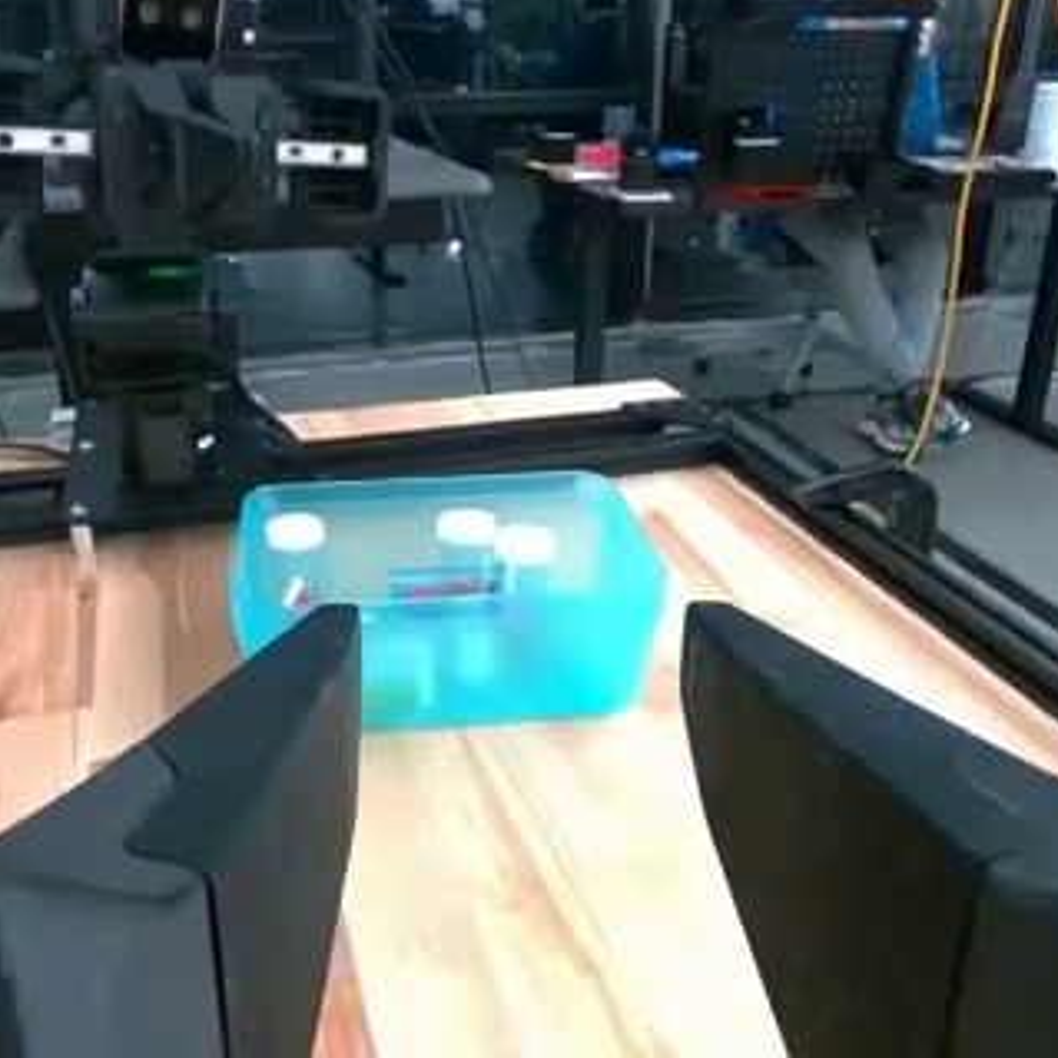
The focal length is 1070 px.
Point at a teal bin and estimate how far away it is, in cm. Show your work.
Location: (499, 572)
Edge pixels: (233, 611), (664, 592)
Span in the image = √((664 − 233)² + (611 − 592)²) = 431 px
True span ≈ 17.6 cm
Depth = focal length × true span ÷ span in the image = 1070 × 17.6 ÷ 431 = 43.7 cm
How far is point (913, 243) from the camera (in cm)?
294.5
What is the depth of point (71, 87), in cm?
42.7
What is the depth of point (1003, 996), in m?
0.056
